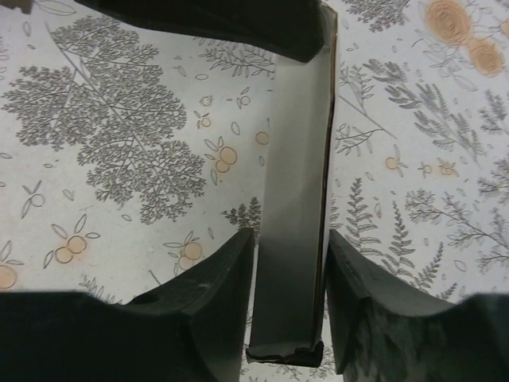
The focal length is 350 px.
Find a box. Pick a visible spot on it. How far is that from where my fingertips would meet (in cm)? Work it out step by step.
Where the fingertips would meet: pixel (287, 237), depth: about 14.9 cm
Box: pixel (285, 342), depth: about 12.2 cm
Forward = object depth - fingertip depth = 12.2 - 14.9 = -2.7 cm
Right of the fingertips: about -0.1 cm
Down from the fingertips: about 3.4 cm
Straight-line distance = sqrt(forward^2 + right^2 + down^2) = sqrt((-2.7)^2 + (-0.1)^2 + 3.4^2) = 4.3 cm
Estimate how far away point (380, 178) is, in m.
0.229
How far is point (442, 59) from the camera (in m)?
0.256
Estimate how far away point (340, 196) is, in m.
0.221
